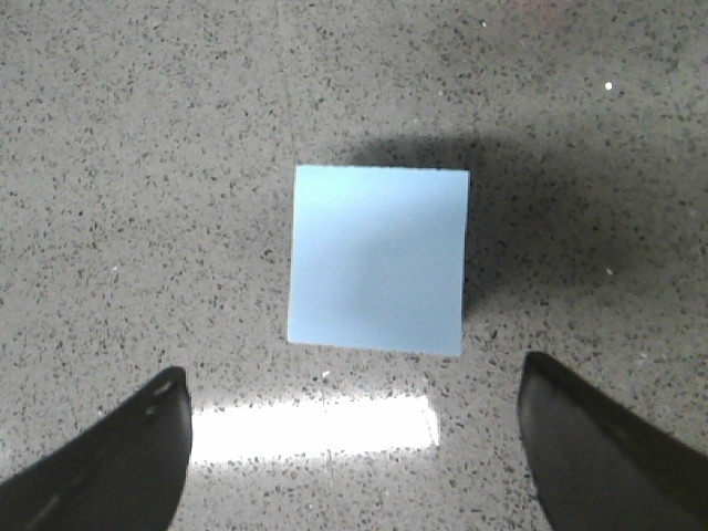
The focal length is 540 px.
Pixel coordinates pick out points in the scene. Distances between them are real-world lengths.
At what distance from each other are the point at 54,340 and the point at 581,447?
25.4 centimetres

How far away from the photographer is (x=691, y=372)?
0.22m

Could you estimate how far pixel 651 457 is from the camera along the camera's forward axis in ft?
0.24

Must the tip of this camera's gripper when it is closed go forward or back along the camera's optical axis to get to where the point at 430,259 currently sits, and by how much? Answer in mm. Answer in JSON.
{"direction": "forward", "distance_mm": 65}

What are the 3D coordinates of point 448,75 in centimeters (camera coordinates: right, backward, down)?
(4.3, -24.0, -7.8)

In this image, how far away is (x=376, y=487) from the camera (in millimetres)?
241

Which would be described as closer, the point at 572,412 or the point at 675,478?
the point at 675,478

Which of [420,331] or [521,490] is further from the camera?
[521,490]

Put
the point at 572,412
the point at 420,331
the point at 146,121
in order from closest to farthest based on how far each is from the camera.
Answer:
the point at 572,412 → the point at 420,331 → the point at 146,121

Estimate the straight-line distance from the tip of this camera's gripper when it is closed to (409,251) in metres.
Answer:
0.08

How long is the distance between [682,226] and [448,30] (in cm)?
12.8

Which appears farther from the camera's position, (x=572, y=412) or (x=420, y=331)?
(x=420, y=331)

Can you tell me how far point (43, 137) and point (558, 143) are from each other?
24.2cm

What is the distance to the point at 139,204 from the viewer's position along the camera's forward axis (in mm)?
261

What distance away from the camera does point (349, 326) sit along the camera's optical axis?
185 millimetres

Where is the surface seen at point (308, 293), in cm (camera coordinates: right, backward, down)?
(-1.5, -18.7, 1.4)

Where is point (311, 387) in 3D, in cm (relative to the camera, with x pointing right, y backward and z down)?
(-1.8, -24.7, 6.1)

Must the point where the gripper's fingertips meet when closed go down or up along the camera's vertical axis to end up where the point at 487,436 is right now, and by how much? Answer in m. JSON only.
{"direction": "down", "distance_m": 0.047}

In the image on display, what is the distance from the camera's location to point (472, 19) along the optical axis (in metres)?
0.24

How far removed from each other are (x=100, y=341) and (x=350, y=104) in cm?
16.3

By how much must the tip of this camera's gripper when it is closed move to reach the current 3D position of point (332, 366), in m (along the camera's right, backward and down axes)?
(-0.011, -0.129, 0.019)

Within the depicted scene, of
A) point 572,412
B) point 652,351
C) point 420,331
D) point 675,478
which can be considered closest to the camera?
point 675,478

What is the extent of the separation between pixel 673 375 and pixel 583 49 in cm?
14.0

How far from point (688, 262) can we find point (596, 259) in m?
0.04

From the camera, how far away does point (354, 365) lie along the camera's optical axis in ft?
0.80

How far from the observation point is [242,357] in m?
0.25

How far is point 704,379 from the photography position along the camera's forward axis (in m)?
0.22
